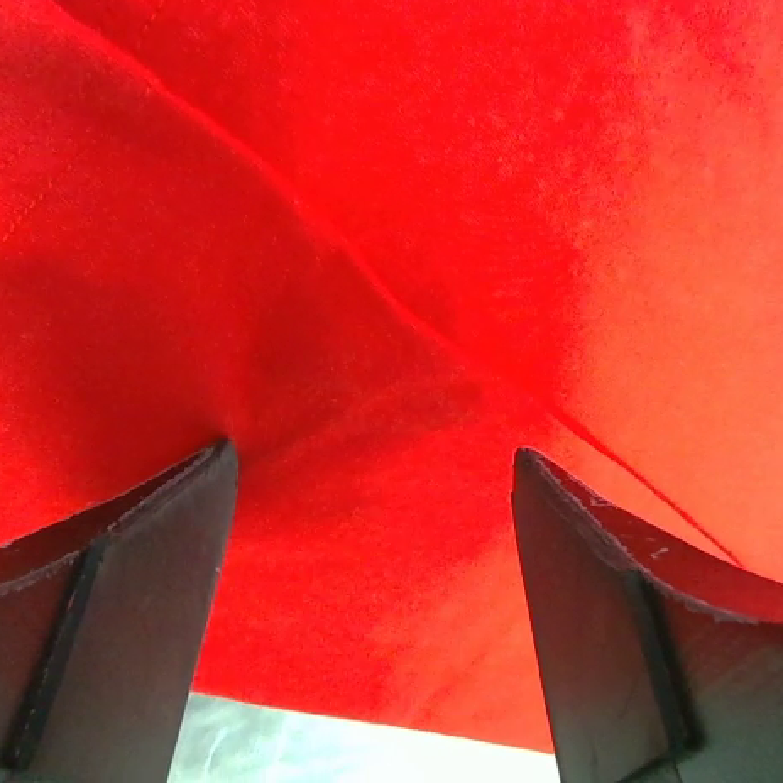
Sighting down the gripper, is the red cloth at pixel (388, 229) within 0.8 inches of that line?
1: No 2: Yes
1

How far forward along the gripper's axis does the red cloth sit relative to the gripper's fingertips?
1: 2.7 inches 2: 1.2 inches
2

